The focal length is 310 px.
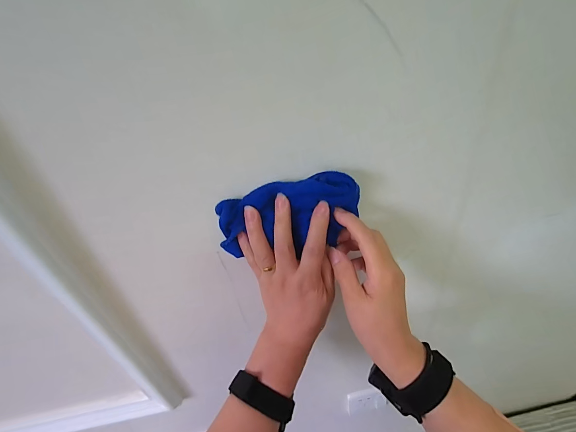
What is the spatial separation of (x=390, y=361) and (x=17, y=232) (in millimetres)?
342

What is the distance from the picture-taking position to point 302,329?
0.315 m

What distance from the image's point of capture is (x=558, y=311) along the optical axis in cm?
96.3

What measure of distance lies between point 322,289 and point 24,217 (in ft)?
0.892

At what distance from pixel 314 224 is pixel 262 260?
0.061m

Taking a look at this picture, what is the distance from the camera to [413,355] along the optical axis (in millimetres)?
276

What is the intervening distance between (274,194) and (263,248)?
0.053 m

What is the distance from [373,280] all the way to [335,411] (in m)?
0.987

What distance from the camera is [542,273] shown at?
3.296 ft

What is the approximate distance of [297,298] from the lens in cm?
31.0

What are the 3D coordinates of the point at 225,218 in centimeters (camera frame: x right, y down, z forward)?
(-5.9, 0.3, 29.3)

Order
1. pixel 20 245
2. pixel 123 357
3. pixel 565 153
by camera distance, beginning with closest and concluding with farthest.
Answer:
pixel 20 245
pixel 123 357
pixel 565 153

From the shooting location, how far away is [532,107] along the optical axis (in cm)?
97.7

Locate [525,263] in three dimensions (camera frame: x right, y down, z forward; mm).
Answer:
(804, 160, 1053)

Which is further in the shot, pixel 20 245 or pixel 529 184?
pixel 529 184

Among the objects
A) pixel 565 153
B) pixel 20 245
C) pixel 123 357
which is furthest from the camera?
pixel 565 153

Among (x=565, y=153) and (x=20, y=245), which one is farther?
(x=565, y=153)

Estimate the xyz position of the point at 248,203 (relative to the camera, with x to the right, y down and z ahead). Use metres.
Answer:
(-0.037, -0.012, 0.288)

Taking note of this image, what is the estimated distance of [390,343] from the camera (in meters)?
0.277

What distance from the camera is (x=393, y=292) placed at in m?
0.276

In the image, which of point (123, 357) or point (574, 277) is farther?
point (574, 277)

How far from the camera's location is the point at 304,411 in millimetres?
1063
